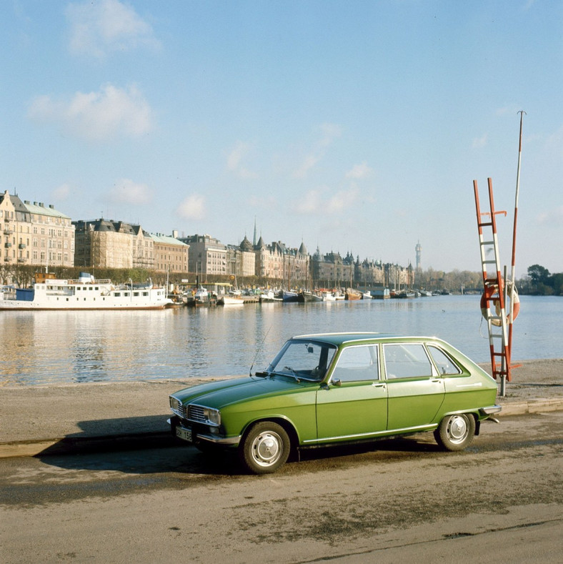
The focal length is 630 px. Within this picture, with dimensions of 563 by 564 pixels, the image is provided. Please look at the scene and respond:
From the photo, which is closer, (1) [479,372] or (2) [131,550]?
(2) [131,550]

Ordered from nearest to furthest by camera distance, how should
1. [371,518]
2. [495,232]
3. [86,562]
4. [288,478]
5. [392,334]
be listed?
[86,562], [371,518], [288,478], [392,334], [495,232]

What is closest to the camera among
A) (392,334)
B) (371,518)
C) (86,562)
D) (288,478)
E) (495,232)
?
(86,562)

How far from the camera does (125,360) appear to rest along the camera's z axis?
99.3ft

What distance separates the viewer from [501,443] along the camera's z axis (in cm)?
934

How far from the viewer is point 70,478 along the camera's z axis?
7270mm

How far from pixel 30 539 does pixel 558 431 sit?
830 cm

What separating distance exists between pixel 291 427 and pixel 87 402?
543 centimetres

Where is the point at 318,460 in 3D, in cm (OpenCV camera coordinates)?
(49, 236, 828)

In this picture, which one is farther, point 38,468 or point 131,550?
point 38,468

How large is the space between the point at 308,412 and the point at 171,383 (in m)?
7.72

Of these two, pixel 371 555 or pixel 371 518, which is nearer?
pixel 371 555

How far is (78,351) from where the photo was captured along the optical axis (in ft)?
113

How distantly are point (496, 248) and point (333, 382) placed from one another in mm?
7049

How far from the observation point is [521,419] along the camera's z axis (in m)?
11.2

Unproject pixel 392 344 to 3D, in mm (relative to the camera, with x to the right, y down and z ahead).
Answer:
(1517, 858, 8539)

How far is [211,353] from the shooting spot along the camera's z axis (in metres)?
33.8

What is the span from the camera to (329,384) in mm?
7832

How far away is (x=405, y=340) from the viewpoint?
8.65 meters

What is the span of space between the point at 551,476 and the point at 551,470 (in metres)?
0.28

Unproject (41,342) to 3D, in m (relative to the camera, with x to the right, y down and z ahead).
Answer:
(-15.55, 3.88, 40.47)

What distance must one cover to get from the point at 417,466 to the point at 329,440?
1.24 meters

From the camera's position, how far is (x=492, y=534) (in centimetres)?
552
